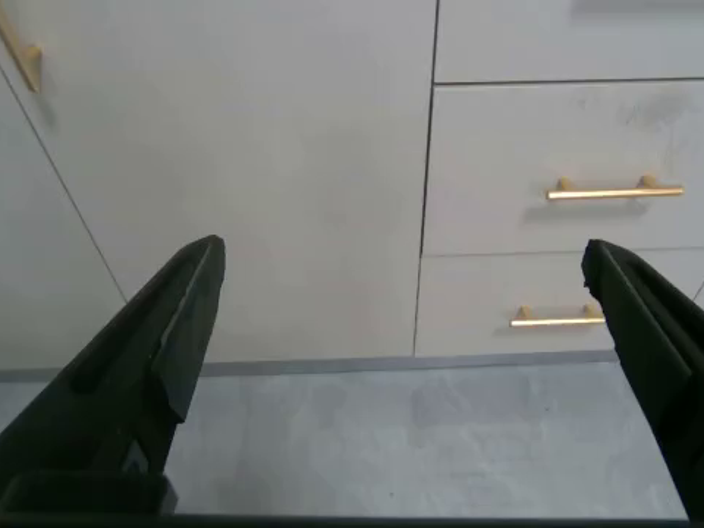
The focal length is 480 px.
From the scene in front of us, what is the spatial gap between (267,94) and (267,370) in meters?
0.489

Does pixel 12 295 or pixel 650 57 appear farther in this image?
pixel 12 295

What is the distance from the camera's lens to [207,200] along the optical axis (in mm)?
638

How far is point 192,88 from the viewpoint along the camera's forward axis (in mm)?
513

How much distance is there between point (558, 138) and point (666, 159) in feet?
0.461

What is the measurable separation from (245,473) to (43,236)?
1.430ft

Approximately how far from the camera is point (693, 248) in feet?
2.162

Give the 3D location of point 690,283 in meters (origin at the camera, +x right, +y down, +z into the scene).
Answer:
(0.523, 0.031, 0.721)

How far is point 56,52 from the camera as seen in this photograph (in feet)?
1.617

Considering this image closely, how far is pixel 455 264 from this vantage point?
681 mm

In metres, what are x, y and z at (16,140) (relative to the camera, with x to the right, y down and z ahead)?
(-0.384, -0.142, 0.566)

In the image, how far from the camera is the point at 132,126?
55.8cm

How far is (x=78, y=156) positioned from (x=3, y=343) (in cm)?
46.5

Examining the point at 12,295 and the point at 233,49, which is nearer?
the point at 233,49

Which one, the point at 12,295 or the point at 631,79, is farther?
the point at 12,295

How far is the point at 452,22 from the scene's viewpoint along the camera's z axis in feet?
1.488

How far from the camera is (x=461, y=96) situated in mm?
503

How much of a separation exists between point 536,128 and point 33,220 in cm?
64.2

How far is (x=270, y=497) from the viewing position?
0.688 metres

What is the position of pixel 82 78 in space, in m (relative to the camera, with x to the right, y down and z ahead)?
(-0.281, -0.194, 0.513)

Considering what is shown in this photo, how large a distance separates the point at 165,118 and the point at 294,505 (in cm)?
53.6
